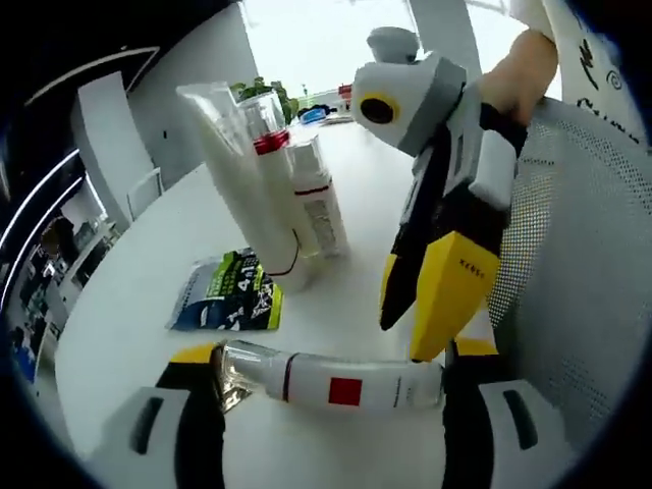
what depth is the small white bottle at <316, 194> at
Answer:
16 cm.
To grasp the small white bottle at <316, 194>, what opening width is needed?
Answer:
3 cm.
